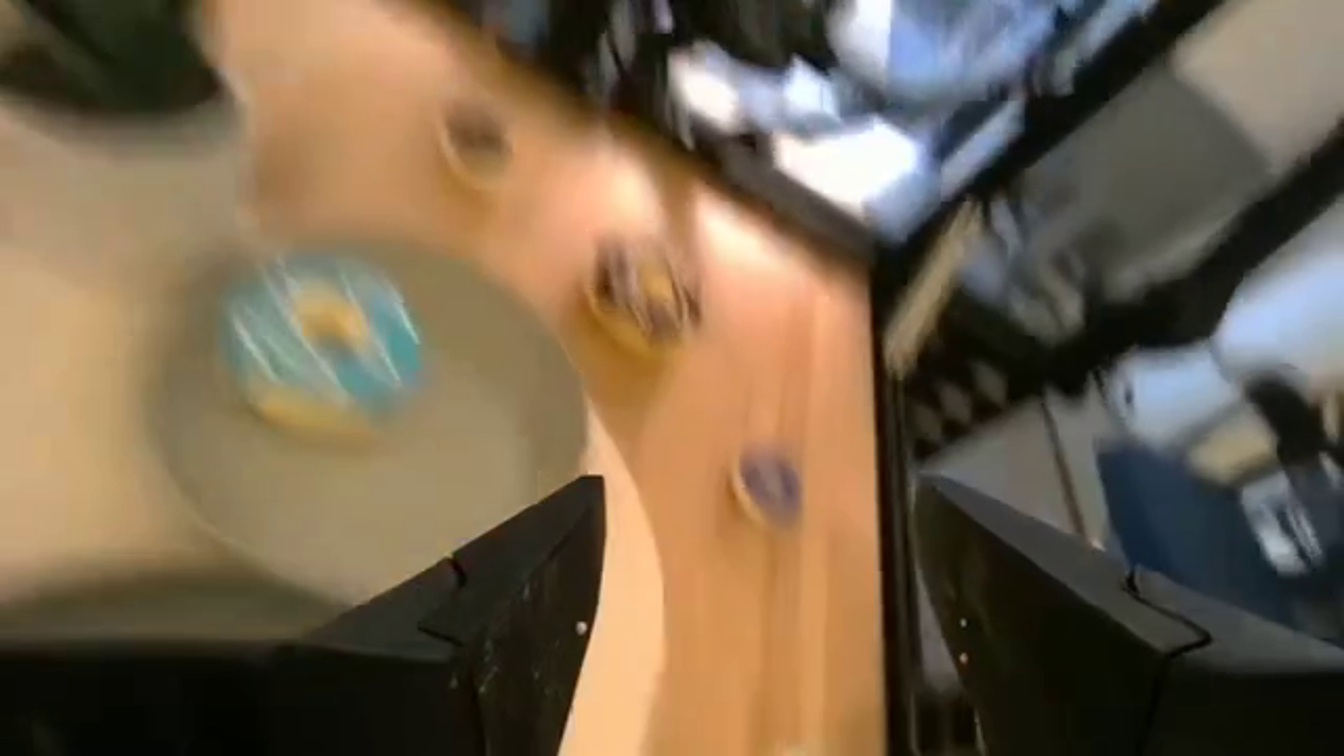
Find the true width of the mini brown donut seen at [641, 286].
Close to 8.5 cm.
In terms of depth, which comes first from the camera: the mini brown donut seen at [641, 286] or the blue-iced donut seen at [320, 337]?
That would be the blue-iced donut.
